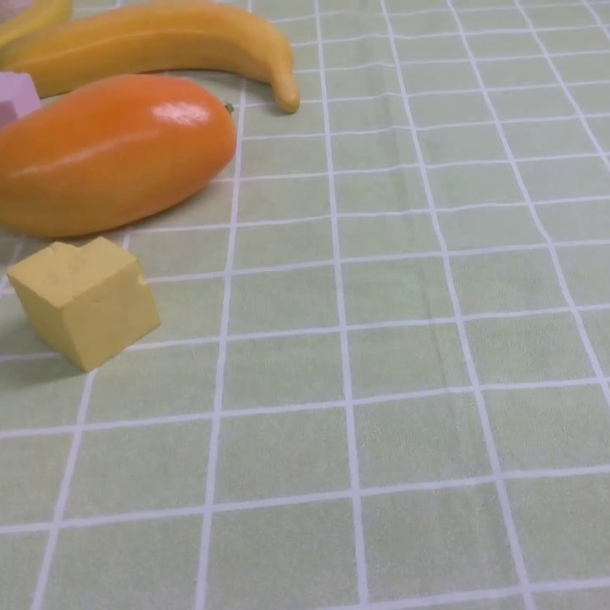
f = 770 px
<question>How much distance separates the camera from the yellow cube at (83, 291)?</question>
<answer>About 27.6 centimetres</answer>
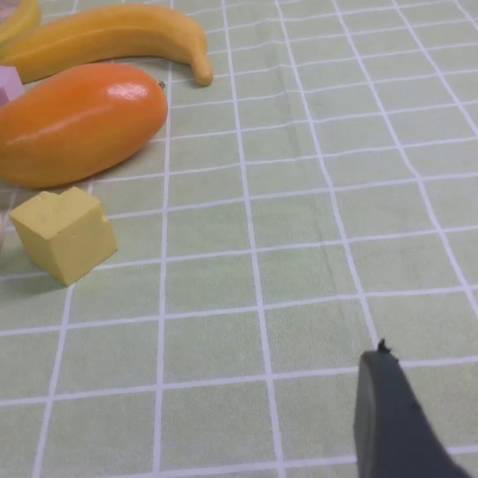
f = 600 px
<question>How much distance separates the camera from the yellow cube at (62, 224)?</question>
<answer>About 29.3 centimetres</answer>
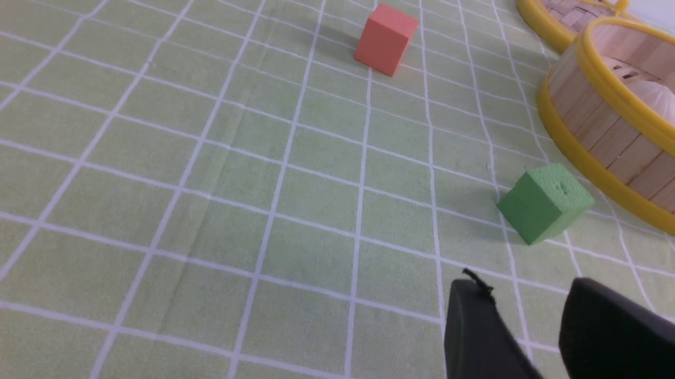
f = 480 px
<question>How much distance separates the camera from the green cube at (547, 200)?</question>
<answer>About 28.3 centimetres</answer>
